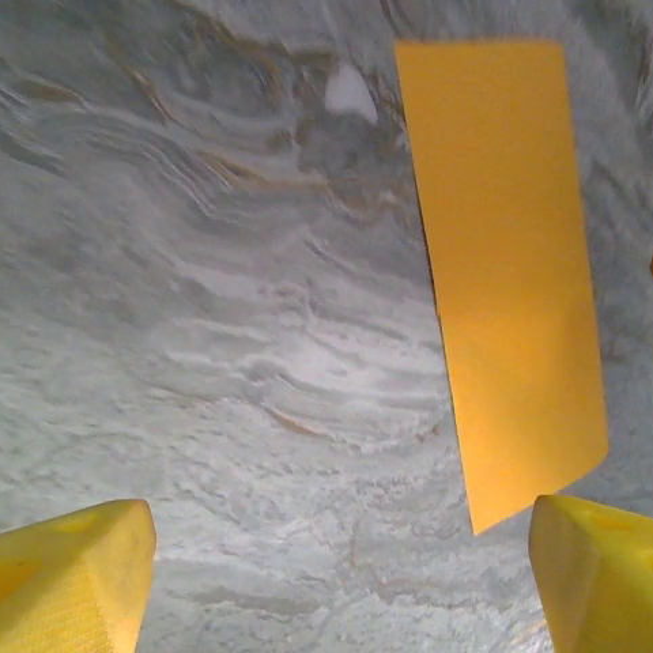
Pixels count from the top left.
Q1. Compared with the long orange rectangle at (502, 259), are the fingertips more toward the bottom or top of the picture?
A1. Bottom.

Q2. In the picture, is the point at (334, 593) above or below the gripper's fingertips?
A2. Below.

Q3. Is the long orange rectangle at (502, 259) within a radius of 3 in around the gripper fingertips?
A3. No.

